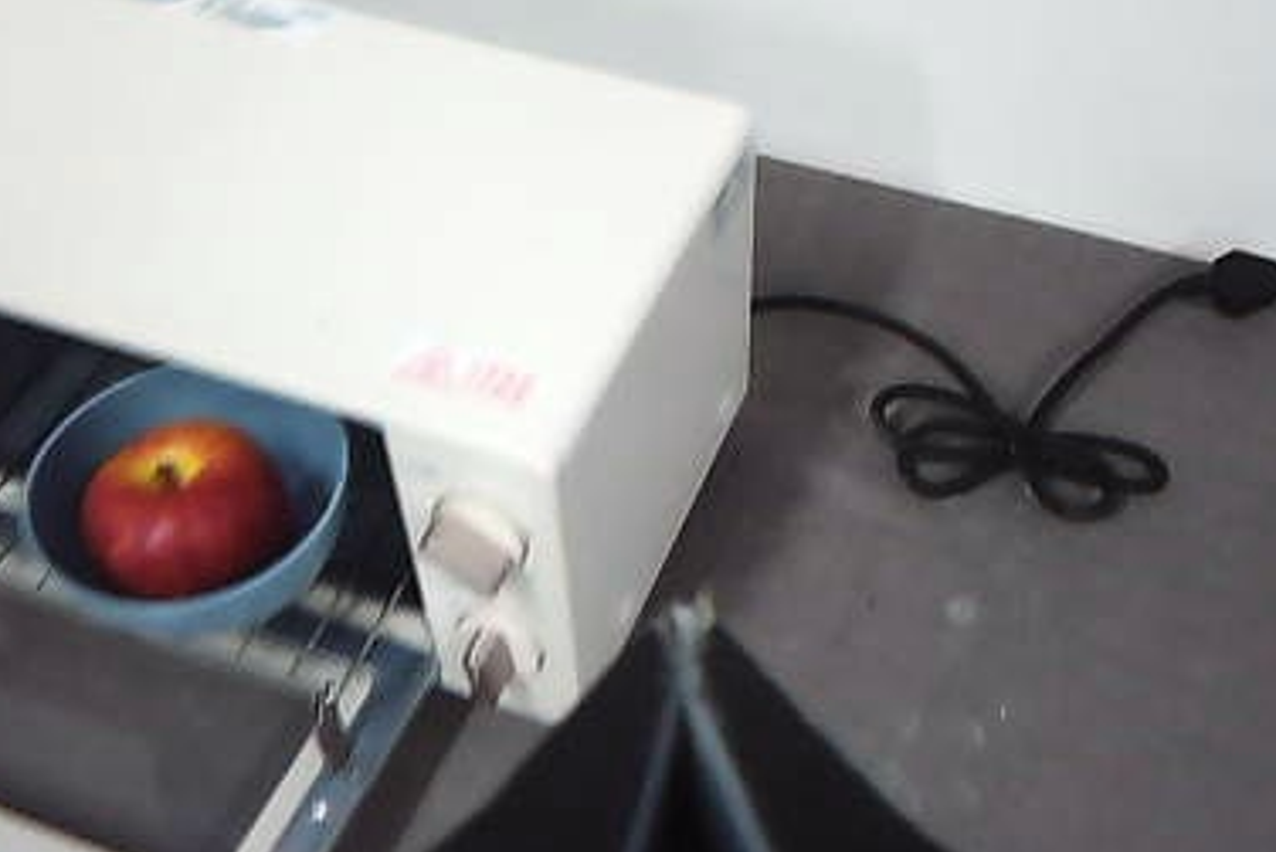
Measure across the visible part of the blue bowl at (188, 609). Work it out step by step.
Real size ≈ 12.4 cm
Edge pixels: (30, 462), (330, 550)
Apparent size = √((330 - 30)² + (550 - 462)²) = 313 px
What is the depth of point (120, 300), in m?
0.542
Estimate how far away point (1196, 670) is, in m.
0.678
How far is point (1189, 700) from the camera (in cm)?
66.9
